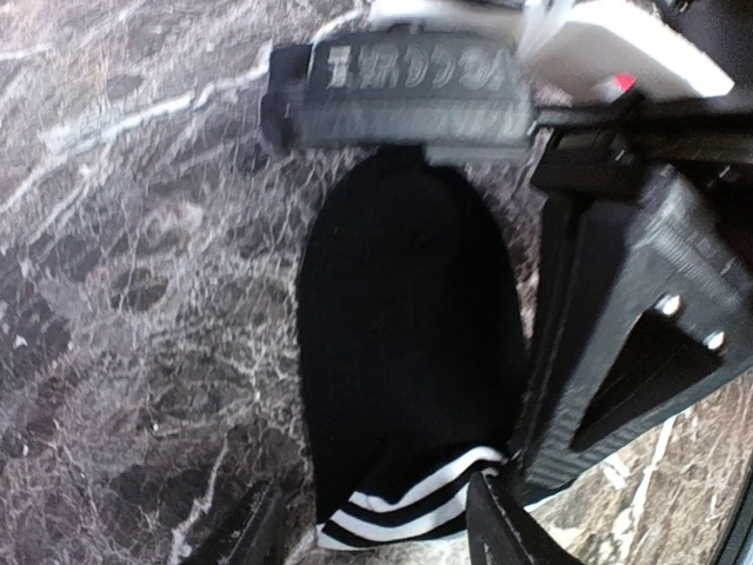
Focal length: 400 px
remaining end effector advance to the black sock = 43 mm
lateral move to align with the black sock = right: 11 mm
Vertical gripper aim correction toward the black sock (wrist cam) = up
